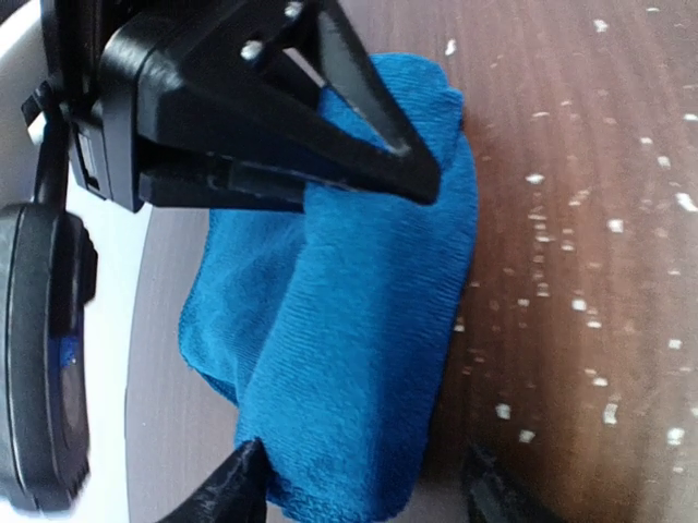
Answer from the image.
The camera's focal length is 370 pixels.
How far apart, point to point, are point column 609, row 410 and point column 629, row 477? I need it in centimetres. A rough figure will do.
Point column 609, row 410 and point column 629, row 477 sit about 2 centimetres from each other.

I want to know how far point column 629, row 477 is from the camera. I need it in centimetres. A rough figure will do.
From where the picture was taken, point column 629, row 477 is about 6 centimetres away.

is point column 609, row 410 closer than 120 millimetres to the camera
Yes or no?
yes

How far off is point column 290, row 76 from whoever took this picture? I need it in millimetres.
The distance between the lens and point column 290, row 76 is 104 millimetres.

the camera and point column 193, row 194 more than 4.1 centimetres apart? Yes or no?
yes

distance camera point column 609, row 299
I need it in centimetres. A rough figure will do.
The estimated depth of point column 609, row 299 from the camera is 8 centimetres.

